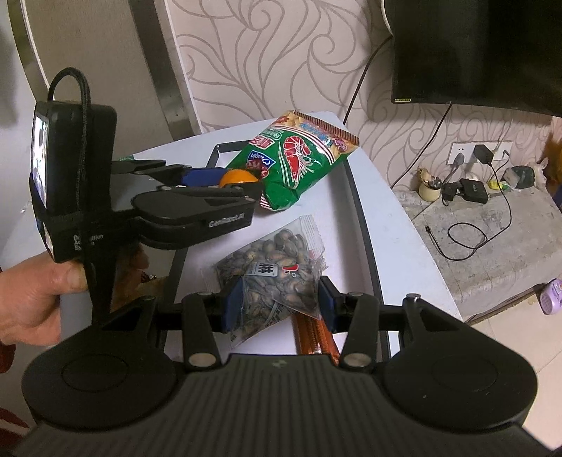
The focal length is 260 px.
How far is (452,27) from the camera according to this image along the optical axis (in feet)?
1.171

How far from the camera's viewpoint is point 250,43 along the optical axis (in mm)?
461

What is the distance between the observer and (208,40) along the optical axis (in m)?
0.442

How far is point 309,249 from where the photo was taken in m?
0.152

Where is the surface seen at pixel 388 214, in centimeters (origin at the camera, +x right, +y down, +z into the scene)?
(12.2, -0.8, 28.1)

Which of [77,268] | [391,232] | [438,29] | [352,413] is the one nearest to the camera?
[352,413]

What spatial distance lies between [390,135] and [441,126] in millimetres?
176

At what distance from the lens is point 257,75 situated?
20.39 inches

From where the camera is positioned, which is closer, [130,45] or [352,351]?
[352,351]

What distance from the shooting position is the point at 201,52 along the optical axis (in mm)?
460

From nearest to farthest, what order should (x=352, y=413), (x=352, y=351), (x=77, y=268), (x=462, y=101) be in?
1. (x=352, y=413)
2. (x=352, y=351)
3. (x=77, y=268)
4. (x=462, y=101)

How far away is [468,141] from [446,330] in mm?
877

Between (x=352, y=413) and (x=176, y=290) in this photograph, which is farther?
(x=176, y=290)

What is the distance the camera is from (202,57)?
0.468 m

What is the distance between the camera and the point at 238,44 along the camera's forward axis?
46.0 cm

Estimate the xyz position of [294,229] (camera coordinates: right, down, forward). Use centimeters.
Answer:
(0.8, 0.5, 16.3)

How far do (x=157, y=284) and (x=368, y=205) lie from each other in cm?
24.4

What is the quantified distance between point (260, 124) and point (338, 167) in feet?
0.707

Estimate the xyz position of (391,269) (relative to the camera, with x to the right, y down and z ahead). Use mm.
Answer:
(106, 46, 233)

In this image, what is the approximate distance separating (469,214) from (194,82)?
0.895m

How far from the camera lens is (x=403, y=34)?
38.7 cm

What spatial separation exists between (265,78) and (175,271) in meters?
0.480

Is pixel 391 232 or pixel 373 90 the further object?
pixel 373 90
